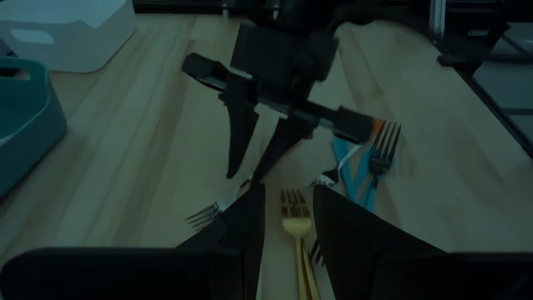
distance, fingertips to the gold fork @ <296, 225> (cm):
14.6
